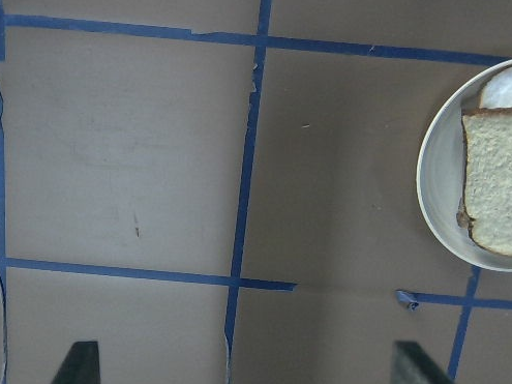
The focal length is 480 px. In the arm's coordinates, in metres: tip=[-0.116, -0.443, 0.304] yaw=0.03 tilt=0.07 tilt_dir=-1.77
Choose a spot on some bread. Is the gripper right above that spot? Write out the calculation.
Bread: pixel (497, 133)
Spot straight below the gripper: (224, 181)
Gap right in the image ≈ 0.230 m
Gap up in the image ≈ 0.046 m
Image right, in the arm's axes = (cos(yaw), sin(yaw)) = (cos(0.03), sin(0.03)) = (1.000, 0.030)
Image up, in the arm's axes = (-sin(yaw), cos(yaw)) = (-0.030, 1.000)
Move = gap right × image right + gap up × image up = 0.230 × (1.000, 0.030) + 0.046 × (-0.030, 1.000) = (0.229, 0.053) m
Target = tip + move = (-0.116, -0.443) + (0.229, 0.053) = (0.113, -0.390) m
Length of the move = √(0.229² + 0.053²) = 0.235 m
Lined up (within 0.02 m)? 0.235 ≥ 0.02, so no
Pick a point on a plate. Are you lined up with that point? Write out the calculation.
Plate: pixel (440, 178)
Spot straight below the gripper: (224, 181)
Gap right in the image ≈ 0.202 m
Gap up in the image ≈ 0.001 m
Image right, in the arm's axes = (cos(yaw), sin(yaw)) = (cos(0.03), sin(0.03)) = (1.000, 0.030)
Image up, in the arm's axes = (-sin(yaw), cos(yaw)) = (-0.030, 1.000)
Move = gap right × image right + gap up × image up = 0.202 × (1.000, 0.030) + 0.001 × (-0.030, 1.000) = (0.202, 0.007) m
Target = tip + move = (-0.116, -0.443) + (0.202, 0.007) = (0.086, -0.436) m
Length of the move = √(0.202² + 0.007²) = 0.202 m
Lined up (within 0.02 m)? 0.202 ≥ 0.02, so no
